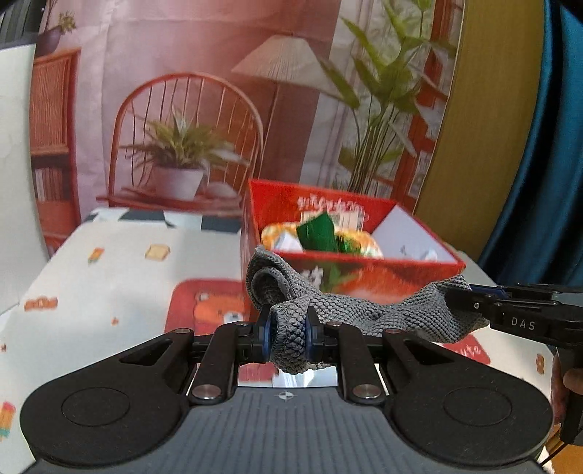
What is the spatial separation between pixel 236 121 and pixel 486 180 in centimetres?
74.9

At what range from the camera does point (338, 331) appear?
100 mm

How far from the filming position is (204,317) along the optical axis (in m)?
0.343

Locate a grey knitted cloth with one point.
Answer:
[364, 310]

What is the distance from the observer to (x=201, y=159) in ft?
2.134

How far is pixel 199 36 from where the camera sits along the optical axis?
47.7 centimetres

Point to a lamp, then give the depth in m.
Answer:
[284,61], 0.544 m

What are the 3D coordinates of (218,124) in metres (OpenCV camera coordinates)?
(-0.167, -0.299, 0.609)

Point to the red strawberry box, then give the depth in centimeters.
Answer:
(364, 270), 30.3 centimeters

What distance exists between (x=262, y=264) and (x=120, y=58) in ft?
2.253

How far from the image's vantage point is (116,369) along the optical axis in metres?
0.060

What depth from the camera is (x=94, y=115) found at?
1.706 ft

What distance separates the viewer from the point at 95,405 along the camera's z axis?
4.4cm

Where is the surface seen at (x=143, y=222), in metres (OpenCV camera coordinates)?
(-0.301, -0.051, 0.519)

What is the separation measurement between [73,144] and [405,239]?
85.1cm

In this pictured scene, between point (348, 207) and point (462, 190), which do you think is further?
point (462, 190)

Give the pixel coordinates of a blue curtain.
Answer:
(547, 146)

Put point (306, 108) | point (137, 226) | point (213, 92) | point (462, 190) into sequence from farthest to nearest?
point (462, 190) > point (306, 108) > point (213, 92) > point (137, 226)

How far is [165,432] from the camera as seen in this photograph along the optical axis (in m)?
0.042

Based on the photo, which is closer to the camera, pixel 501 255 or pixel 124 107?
pixel 124 107

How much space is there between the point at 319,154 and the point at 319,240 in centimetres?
39.3
